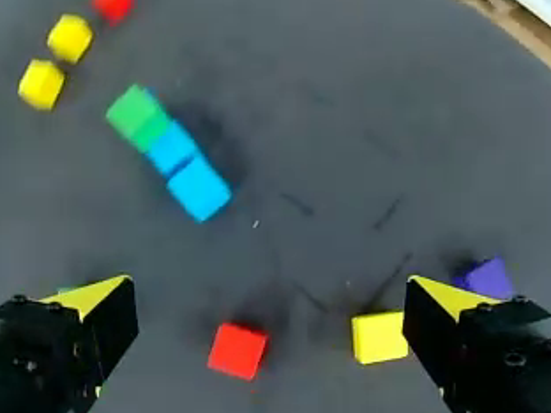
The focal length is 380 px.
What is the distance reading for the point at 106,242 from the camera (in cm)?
27.8

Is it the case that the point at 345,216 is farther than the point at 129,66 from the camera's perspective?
No

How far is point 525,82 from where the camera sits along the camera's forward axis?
0.30m

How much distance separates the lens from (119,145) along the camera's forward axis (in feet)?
0.99

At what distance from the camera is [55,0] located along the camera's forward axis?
36.0cm

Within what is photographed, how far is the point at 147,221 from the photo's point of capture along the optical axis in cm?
28.1

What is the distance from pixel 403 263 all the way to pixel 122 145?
0.25m

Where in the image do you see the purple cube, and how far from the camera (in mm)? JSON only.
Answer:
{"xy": [484, 276], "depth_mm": 227}

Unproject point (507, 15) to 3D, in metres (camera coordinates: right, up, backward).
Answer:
(0.960, 0.749, -1.162)

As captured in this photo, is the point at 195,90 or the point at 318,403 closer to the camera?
the point at 318,403

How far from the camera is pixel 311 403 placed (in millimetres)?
241

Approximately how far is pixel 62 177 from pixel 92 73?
111 millimetres

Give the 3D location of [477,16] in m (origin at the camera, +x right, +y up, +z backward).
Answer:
(0.220, 0.198, -0.322)

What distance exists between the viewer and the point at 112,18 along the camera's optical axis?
33.8 centimetres

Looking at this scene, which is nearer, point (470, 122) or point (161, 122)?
point (161, 122)

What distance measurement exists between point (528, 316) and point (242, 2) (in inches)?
14.50

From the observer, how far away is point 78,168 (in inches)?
11.66

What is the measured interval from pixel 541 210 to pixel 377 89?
0.18 metres
